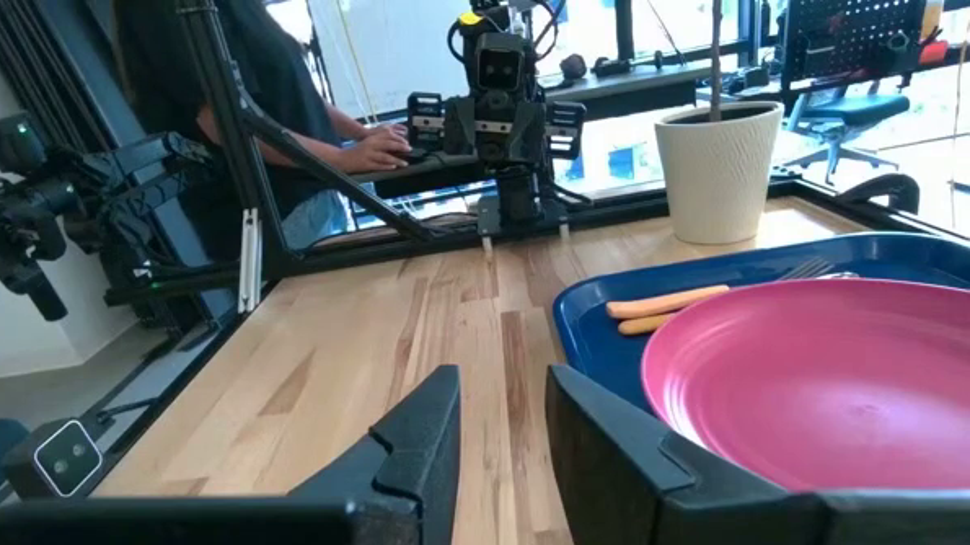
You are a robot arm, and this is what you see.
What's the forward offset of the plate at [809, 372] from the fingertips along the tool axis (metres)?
Something like 0.216 meters.
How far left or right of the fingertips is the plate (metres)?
Should be 0.225 meters to the right.
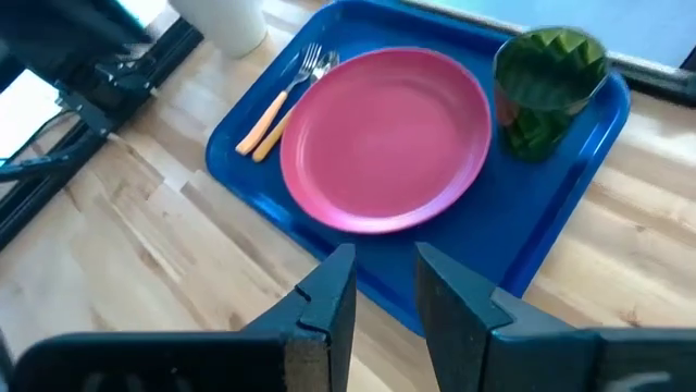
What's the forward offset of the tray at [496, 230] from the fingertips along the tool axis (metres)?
Something like 0.241 meters.
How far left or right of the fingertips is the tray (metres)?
Should be 0.138 meters to the right.
